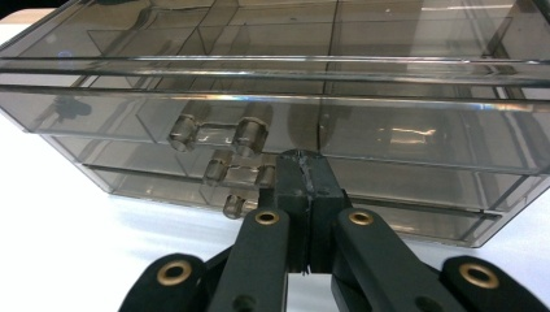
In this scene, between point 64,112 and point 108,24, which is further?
point 108,24

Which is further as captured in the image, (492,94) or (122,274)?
(122,274)

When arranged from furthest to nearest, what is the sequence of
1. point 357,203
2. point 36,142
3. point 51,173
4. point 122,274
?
1. point 36,142
2. point 51,173
3. point 122,274
4. point 357,203

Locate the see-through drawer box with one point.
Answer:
(273, 98)

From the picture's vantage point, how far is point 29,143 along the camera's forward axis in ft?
0.819

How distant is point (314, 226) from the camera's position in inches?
2.95

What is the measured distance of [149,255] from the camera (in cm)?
16.8

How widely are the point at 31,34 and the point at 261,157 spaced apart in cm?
13.3

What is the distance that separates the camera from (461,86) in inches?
3.00

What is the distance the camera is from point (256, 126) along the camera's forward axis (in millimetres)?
87

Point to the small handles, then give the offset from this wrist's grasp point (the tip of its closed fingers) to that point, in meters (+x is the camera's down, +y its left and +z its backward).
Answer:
[215,134], offset (-0.014, 0.029, 0.014)

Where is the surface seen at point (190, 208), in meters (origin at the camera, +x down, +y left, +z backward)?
(0.035, 0.055, -0.184)

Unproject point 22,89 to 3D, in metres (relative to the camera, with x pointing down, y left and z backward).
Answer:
(-0.028, 0.108, -0.120)

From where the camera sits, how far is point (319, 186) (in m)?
0.077

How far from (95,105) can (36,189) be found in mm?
150

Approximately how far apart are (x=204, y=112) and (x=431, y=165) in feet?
0.274

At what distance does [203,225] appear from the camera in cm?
17.5

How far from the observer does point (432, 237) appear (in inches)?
5.42
